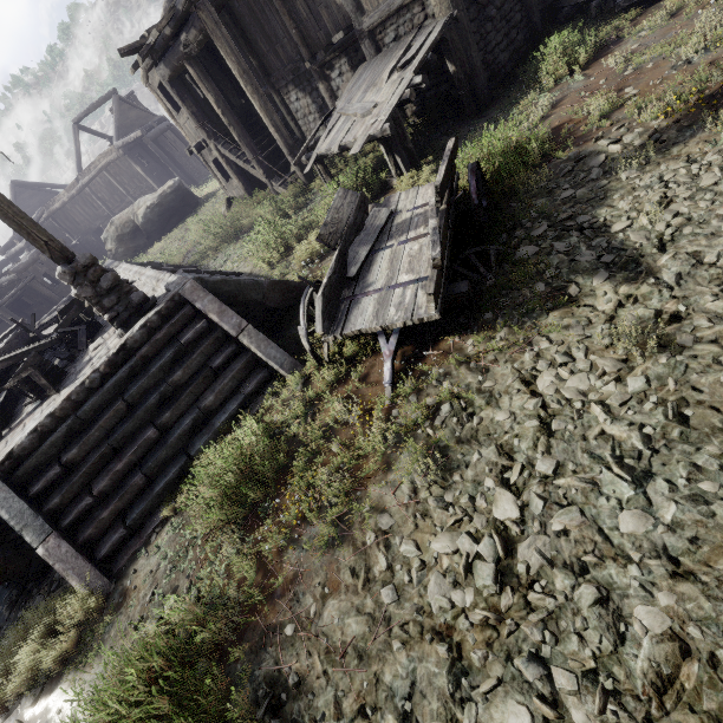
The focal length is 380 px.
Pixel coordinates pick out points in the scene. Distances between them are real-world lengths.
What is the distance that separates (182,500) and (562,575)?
4.46 metres

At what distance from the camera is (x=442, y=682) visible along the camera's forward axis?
243cm

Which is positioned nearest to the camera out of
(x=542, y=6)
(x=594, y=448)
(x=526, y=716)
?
(x=526, y=716)

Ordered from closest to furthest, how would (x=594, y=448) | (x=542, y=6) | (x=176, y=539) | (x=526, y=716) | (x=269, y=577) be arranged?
(x=526, y=716) < (x=594, y=448) < (x=269, y=577) < (x=176, y=539) < (x=542, y=6)

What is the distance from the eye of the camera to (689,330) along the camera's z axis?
3.05 m

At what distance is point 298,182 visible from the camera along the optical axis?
13426 millimetres

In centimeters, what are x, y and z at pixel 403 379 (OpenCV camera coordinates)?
(48, 21, 438)

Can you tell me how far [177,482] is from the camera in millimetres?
5237

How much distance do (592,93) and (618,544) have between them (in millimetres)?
6988

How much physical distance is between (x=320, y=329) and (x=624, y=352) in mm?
3062

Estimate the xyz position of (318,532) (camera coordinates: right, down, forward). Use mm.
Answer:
(-420, 1653, 3644)

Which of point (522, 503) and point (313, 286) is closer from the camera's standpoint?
point (522, 503)

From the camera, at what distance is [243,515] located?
13.9 ft

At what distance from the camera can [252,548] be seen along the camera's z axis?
3.93 meters

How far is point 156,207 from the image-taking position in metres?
22.1

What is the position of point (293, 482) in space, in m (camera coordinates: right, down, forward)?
(-0.72, 1.29, 3.99)

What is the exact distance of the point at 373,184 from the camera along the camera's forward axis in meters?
8.55

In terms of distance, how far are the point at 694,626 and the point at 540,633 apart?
78cm

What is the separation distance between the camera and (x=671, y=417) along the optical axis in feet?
8.97

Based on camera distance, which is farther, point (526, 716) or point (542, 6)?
point (542, 6)

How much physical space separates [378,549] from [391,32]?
11.1 meters

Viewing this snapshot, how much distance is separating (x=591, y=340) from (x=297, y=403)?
3342 mm
